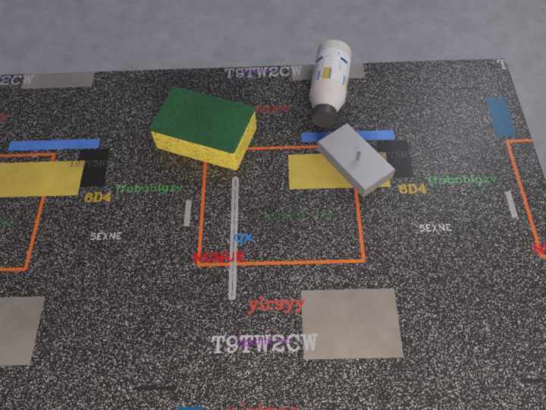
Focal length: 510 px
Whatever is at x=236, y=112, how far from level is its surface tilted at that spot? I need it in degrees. 0 deg
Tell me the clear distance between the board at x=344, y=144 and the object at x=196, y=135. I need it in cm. 8.3 centimetres
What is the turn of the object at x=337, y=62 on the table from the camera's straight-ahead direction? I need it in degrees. 13 deg
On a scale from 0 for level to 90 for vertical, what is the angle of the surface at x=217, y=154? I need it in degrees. 89 deg
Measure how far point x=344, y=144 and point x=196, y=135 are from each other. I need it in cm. 17.7 centimetres
